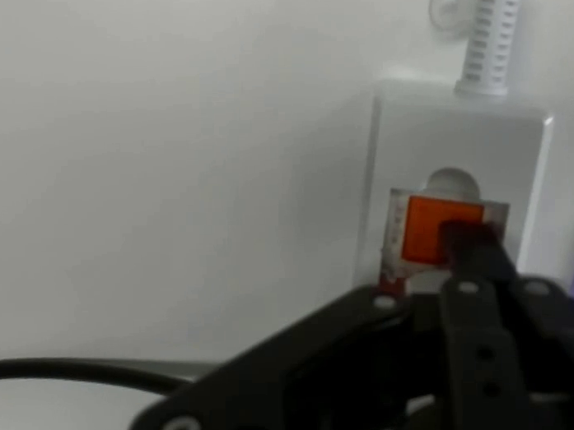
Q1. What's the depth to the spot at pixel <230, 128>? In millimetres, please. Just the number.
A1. 208

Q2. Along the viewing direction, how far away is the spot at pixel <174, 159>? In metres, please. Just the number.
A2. 0.216

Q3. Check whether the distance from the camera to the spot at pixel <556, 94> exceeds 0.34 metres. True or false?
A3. False.

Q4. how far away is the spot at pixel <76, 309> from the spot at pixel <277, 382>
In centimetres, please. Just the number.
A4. 16.7

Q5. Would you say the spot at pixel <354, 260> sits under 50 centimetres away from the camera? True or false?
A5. True.

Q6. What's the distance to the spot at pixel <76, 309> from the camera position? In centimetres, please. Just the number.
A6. 24.5

